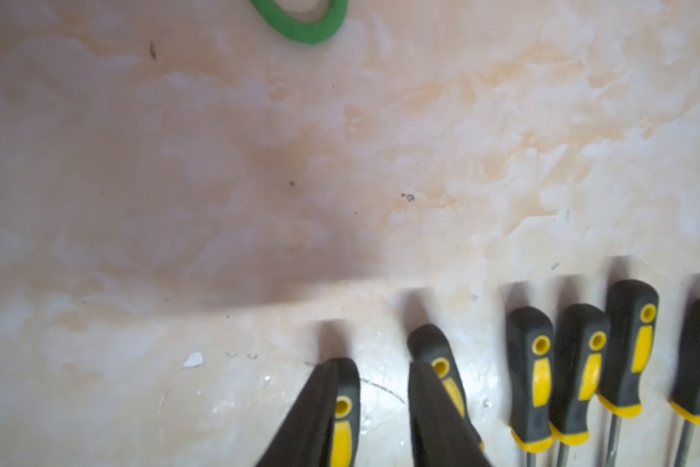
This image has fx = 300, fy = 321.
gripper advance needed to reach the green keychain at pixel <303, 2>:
6.3 cm
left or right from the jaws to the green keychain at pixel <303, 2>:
Left
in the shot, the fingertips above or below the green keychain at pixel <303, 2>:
Below
